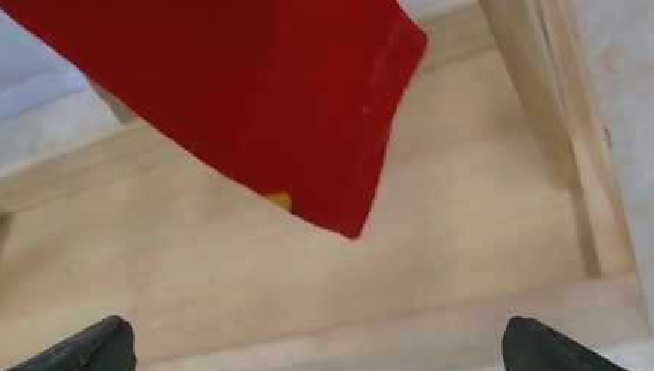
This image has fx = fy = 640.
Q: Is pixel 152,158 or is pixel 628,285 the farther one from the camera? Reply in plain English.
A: That would be pixel 152,158.
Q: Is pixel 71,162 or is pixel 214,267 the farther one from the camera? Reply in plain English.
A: That would be pixel 71,162.
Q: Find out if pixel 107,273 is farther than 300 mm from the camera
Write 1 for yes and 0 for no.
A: 1
